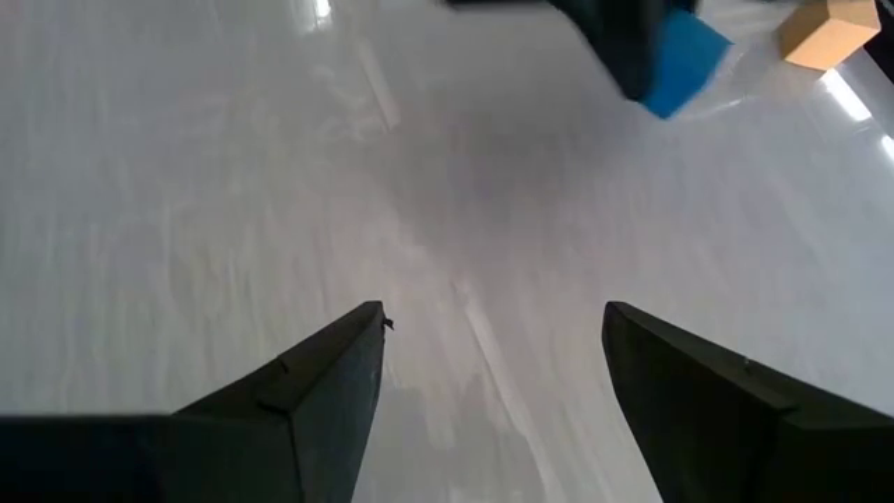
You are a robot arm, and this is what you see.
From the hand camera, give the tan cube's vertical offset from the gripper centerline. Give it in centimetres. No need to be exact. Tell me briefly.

8 centimetres up.

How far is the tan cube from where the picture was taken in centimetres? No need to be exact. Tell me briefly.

I'd say 25 centimetres.

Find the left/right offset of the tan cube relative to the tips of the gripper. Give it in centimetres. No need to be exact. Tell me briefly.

Probably 20 centimetres to the right.

